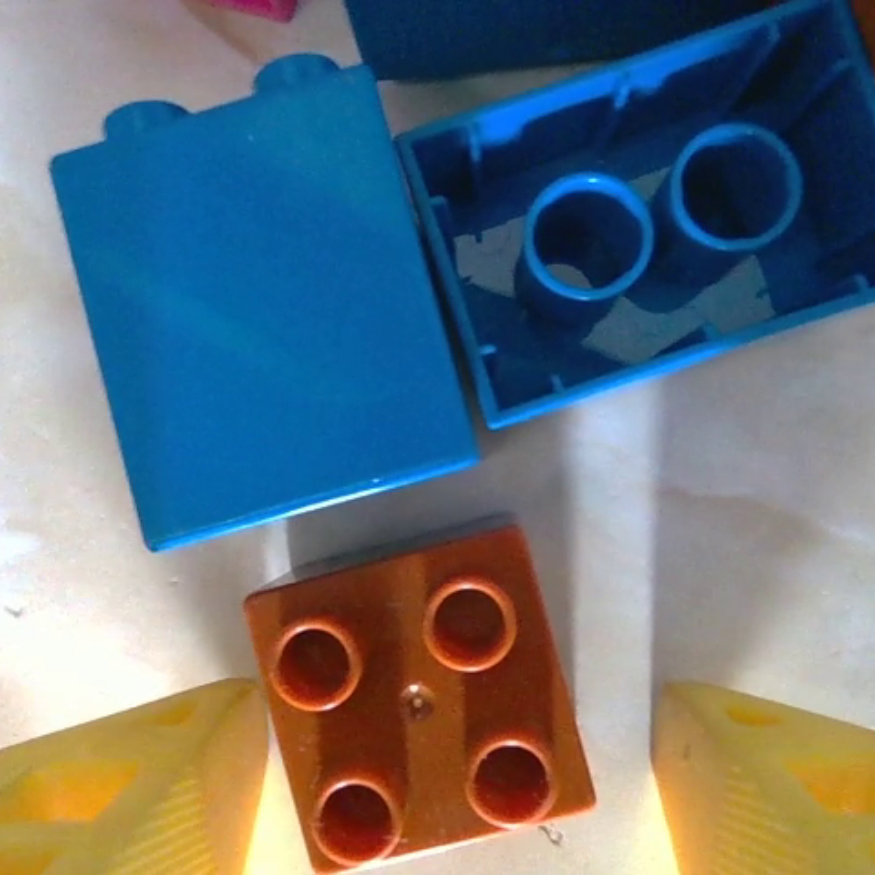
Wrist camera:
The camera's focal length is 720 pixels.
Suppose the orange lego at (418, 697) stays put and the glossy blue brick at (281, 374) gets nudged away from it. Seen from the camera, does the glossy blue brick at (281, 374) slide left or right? Left
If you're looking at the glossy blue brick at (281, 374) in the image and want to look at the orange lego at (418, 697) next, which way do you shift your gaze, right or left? Right
